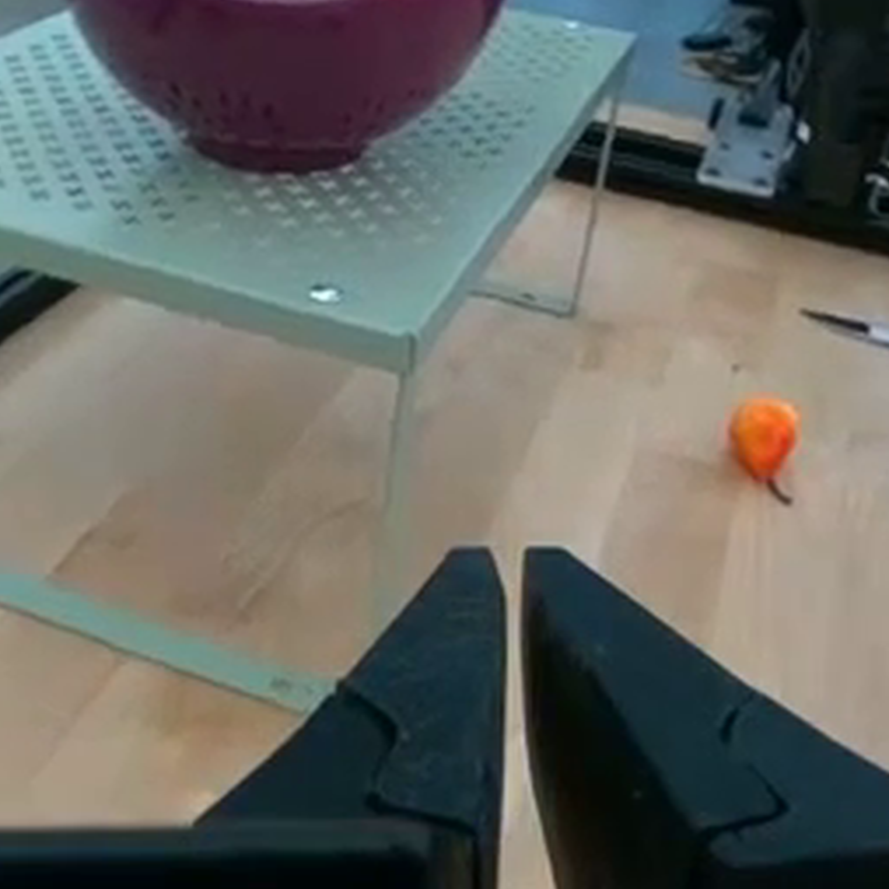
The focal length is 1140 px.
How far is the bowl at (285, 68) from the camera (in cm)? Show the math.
Physical size ≈ 12.2 cm
Edge pixels: (79, 27), (485, 37)
Size in the image = √((485 - 79)² + (37 - 27)²) = 406 px
Depth = focal length × physical size / size in the image = 1140 × 12.2 / 406 = 34.3 cm
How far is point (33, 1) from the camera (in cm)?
353.2
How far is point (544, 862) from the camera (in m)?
0.343
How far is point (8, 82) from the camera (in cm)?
41.8
